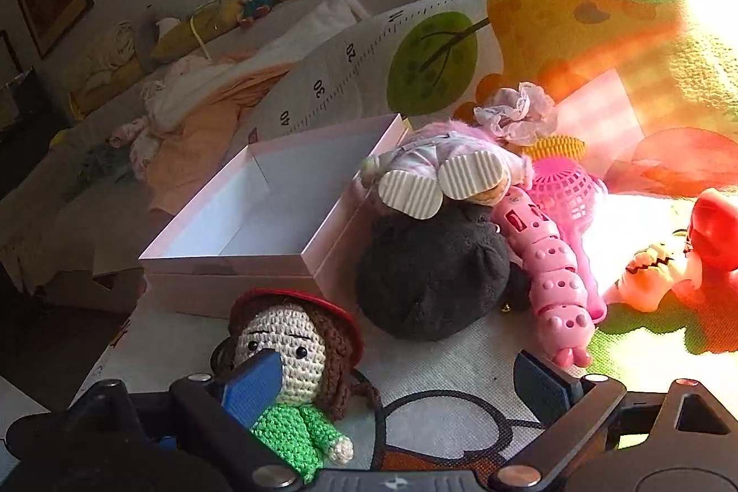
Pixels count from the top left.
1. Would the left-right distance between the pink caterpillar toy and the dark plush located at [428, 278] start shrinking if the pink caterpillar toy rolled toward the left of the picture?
Yes
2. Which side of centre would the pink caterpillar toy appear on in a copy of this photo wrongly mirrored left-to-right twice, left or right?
Right
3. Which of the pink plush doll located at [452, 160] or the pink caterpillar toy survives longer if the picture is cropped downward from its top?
The pink caterpillar toy
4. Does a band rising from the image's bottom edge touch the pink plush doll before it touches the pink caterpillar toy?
No
